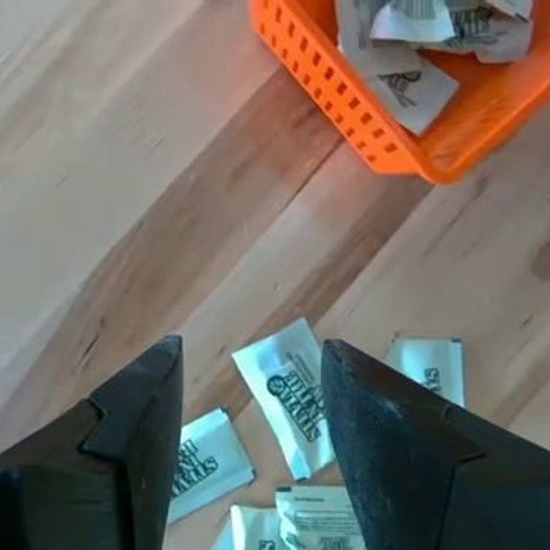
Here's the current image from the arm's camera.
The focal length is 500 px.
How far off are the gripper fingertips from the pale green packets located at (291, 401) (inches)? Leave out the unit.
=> 4.3
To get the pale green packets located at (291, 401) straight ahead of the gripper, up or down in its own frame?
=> down
